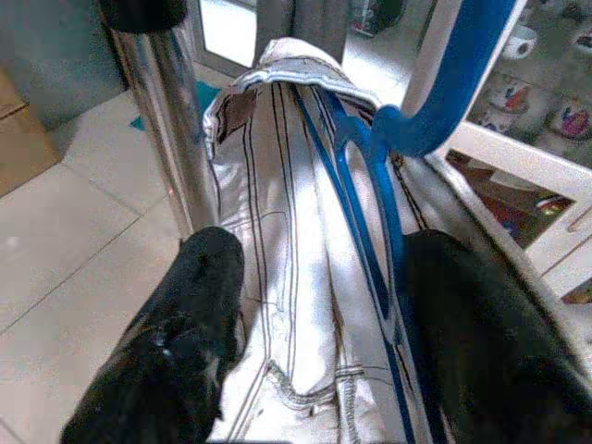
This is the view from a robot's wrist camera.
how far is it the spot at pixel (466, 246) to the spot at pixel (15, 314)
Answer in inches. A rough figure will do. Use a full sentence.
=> Measured in 3D, the distance from the spot at pixel (466, 246) to the spot at pixel (15, 314) is 42 in.
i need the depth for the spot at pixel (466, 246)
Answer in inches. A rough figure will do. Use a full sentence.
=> Relative to the camera, the spot at pixel (466, 246) sits at a depth of 3 in.
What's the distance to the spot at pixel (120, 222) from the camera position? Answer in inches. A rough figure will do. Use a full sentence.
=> The spot at pixel (120, 222) appears at a camera distance of 39 in.
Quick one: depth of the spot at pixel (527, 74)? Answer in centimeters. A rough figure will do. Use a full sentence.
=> The spot at pixel (527, 74) has a depth from the camera of 58 cm.
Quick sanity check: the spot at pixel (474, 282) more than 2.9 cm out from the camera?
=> Yes.
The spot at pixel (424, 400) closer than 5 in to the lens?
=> Yes.
